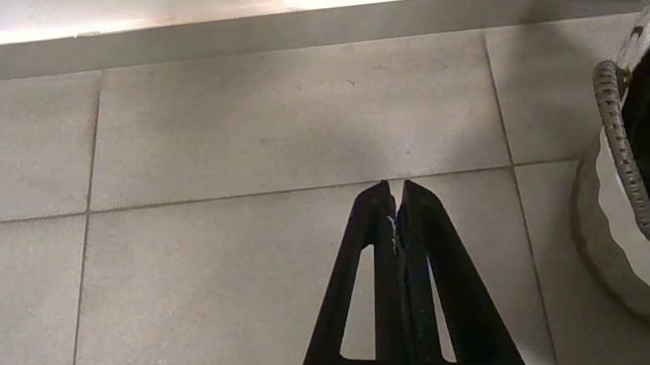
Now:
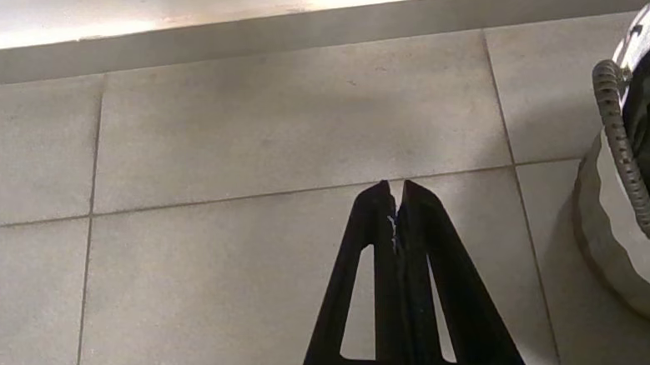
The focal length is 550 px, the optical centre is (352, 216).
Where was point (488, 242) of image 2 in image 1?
[486, 243]
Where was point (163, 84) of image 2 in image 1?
[161, 82]
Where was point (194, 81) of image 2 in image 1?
[193, 78]
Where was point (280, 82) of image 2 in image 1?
[279, 81]
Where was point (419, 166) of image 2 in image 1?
[417, 166]
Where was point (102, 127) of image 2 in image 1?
[99, 125]
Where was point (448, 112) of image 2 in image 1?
[447, 111]
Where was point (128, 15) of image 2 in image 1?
[126, 12]
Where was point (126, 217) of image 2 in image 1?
[123, 215]
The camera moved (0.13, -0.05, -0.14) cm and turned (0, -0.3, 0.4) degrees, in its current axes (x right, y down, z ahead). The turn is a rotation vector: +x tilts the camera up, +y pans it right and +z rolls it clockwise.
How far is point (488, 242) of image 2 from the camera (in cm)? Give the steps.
Match in image 1: (486, 243)
Lens distortion: small
With the camera's turn undone = (486, 243) rotated by (0, 0.3, -0.4) degrees = (489, 242)
Shift in x = 489 - 488 = 1 px, too small to triangulate
Depth by eye: about 69.9 cm
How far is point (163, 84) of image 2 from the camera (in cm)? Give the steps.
Match in image 1: (161, 82)
Lens distortion: small
With the camera's turn undone = (161, 82) rotated by (0, 0.3, -0.4) degrees = (163, 84)
Shift in x = 163 - 163 = 0 px, too small to triangulate
Depth by eye: about 80.4 cm
